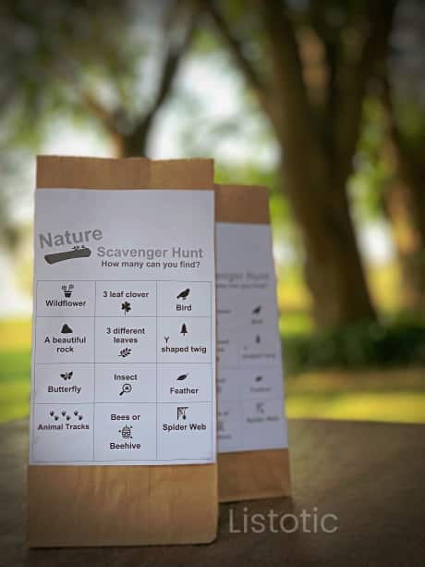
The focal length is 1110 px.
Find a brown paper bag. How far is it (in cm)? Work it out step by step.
Location: (122, 486)
Edge pixels: (122, 159), (122, 545)
Size in the image = 545 - 159 = 386 px
Actual size: about 26.5 cm
Distance = focal length * actual size / size in the image = 1110 * 26.5 / 386 = 76.2 cm
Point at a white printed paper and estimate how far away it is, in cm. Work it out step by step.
Location: (123, 327)
Edge pixels: (121, 462), (127, 191)
Size in the image = sqrt((127 - 121)^2 + (462 - 191)^2) = 271 px
Actual size: about 19.0 cm
Distance = focal length * actual size / size in the image = 1110 * 19.0 / 271 = 77.8 cm
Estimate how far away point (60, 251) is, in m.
0.78
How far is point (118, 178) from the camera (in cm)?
78.2
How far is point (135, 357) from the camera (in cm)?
77.1
